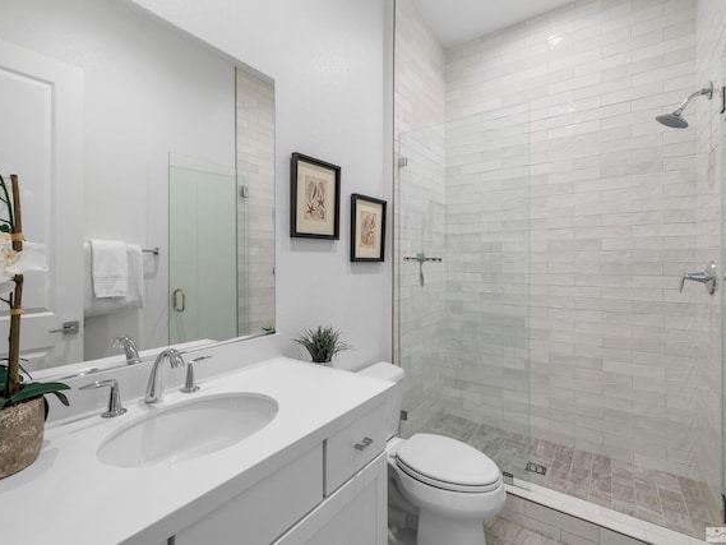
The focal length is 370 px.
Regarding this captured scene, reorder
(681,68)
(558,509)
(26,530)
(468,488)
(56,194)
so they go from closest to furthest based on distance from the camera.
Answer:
(26,530)
(56,194)
(468,488)
(558,509)
(681,68)

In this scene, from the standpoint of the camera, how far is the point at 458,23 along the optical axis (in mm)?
2568

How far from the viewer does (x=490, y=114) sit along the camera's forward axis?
2.05 m

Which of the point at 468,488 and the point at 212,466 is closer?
the point at 212,466

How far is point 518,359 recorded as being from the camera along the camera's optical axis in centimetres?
197

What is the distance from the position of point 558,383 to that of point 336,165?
1.99 m

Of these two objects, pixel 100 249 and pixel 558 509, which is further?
pixel 558 509

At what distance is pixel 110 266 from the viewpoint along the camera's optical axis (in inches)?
38.4

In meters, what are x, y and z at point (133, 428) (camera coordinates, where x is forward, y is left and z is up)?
(0.88, 0.55, -0.37)

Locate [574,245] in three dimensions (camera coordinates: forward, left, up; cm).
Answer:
(237, -136, 17)

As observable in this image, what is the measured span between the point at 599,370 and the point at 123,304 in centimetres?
254

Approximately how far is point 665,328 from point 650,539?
1123 millimetres

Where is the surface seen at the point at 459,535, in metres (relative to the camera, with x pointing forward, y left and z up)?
(1.40, -0.37, -1.00)

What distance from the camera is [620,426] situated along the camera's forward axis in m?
2.23

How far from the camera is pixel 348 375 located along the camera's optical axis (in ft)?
4.10

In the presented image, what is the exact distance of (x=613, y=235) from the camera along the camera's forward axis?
225 cm

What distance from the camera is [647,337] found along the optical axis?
217 cm

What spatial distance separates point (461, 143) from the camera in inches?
85.0

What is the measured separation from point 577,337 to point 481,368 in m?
0.76

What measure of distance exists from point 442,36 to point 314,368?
262 cm

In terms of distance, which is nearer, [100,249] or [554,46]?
[100,249]

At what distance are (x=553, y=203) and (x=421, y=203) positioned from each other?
0.92 m

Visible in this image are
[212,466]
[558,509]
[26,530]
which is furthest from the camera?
[558,509]
